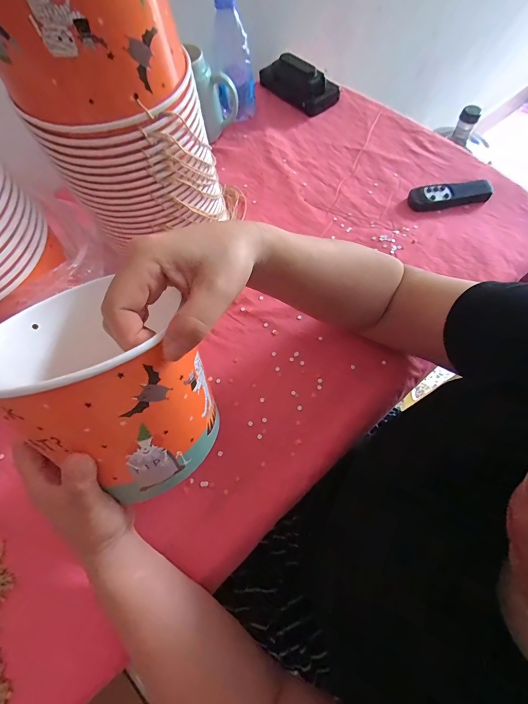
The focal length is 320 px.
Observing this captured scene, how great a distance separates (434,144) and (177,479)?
24.81 inches

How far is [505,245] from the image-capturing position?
1.428 feet

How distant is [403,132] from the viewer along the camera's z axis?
542mm

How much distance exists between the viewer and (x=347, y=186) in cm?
50.0

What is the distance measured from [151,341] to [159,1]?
0.896ft

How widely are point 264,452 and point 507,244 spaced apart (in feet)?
1.414

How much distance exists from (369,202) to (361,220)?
0.041m

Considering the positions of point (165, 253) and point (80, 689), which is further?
point (80, 689)

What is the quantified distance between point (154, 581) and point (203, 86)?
65.1cm

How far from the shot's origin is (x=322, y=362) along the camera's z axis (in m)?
0.383

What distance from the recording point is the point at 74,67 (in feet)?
0.733

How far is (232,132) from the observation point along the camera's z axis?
570 mm

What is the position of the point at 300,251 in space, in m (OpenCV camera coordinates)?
(0.030, -0.082, 0.261)

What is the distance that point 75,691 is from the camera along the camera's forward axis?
0.928 feet

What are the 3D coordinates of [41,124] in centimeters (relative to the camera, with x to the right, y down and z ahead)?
(-18.2, -18.6, 26.0)

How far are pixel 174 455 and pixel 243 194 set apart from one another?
417 millimetres

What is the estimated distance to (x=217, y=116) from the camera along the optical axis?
1.753ft

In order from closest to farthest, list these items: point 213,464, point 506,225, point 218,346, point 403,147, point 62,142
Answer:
point 62,142 < point 213,464 < point 218,346 < point 506,225 < point 403,147

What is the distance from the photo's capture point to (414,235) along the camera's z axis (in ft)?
1.455

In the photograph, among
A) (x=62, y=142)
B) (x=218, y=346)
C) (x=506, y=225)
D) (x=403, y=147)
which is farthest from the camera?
(x=403, y=147)

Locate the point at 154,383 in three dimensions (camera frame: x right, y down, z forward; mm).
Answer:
(-68, 19, 197)

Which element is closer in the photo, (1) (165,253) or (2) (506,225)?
(1) (165,253)

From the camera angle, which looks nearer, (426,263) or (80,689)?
(80,689)
